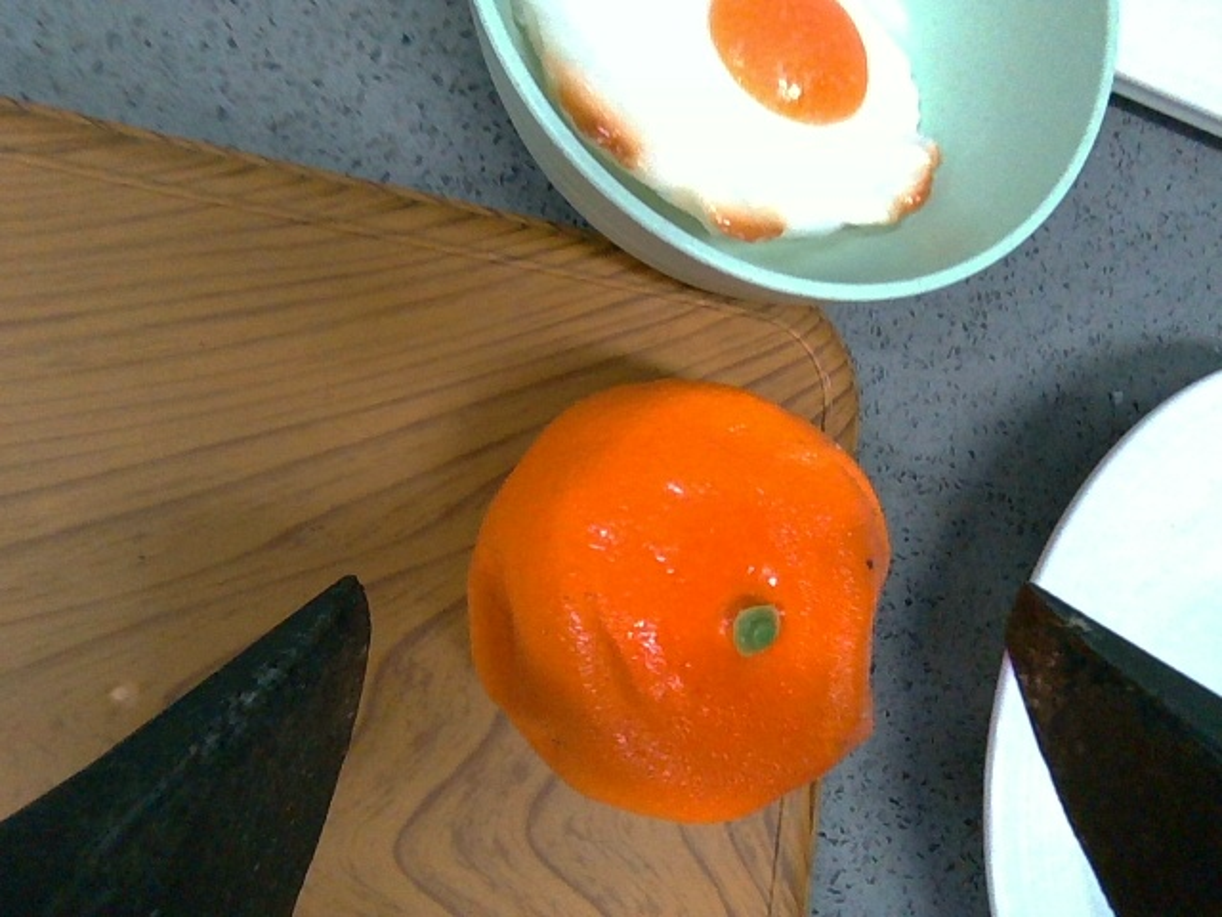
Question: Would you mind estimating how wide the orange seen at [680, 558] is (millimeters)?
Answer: 63 mm

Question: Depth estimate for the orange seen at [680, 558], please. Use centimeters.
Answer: 10.8 cm

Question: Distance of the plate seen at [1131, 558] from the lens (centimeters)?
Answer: 18.6 cm

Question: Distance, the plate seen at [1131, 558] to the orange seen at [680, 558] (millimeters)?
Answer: 142 mm

